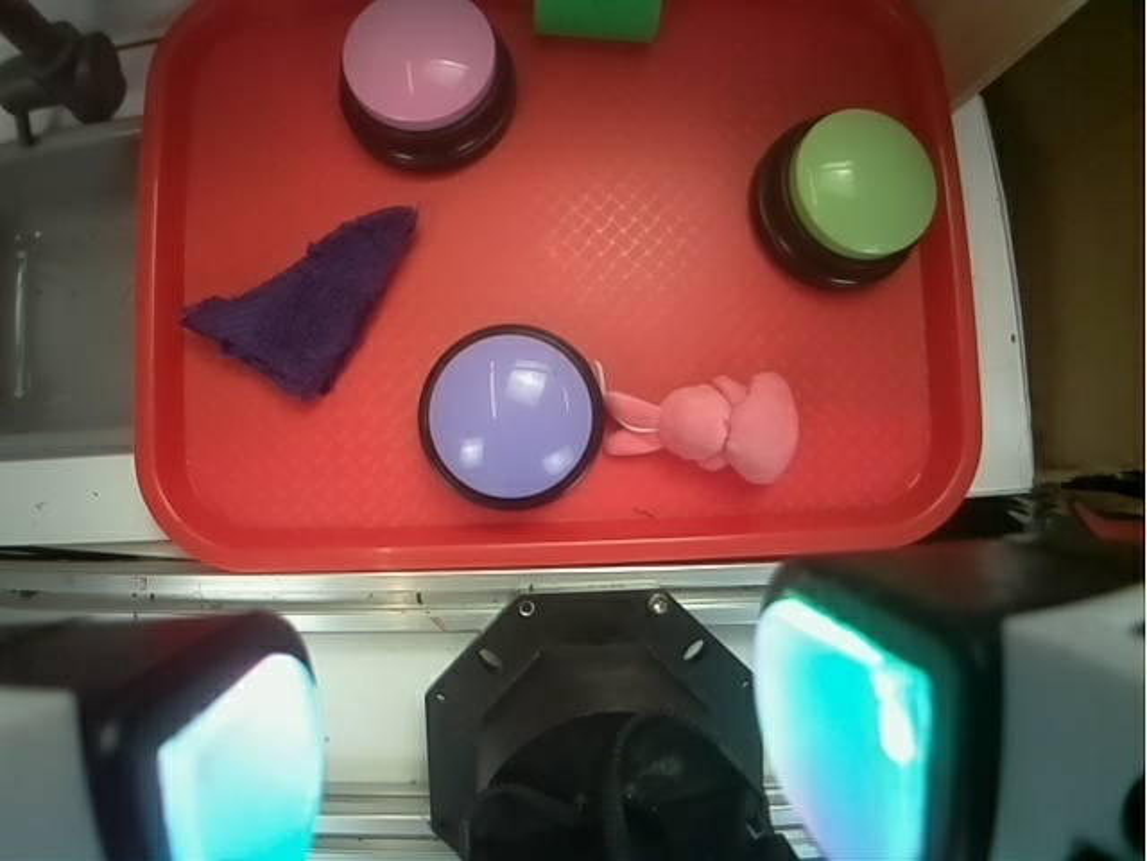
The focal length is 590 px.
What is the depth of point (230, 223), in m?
0.289
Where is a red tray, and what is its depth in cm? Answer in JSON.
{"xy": [610, 234], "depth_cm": 29.5}
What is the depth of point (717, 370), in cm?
29.4
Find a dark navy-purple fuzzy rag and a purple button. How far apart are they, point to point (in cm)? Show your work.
Dark navy-purple fuzzy rag: at (309, 305), depth ≈ 27.8 cm
Purple button: at (509, 415), depth ≈ 25.9 cm
Offset in the image plane ≈ 11.0 cm
Depth offset = 27.8 - 25.9 = 1.9 cm
Total distance = √(offset in the image plane² + depth offset²) = √(11.0² + 1.9²) = 11.2 cm
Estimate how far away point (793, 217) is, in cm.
27.9
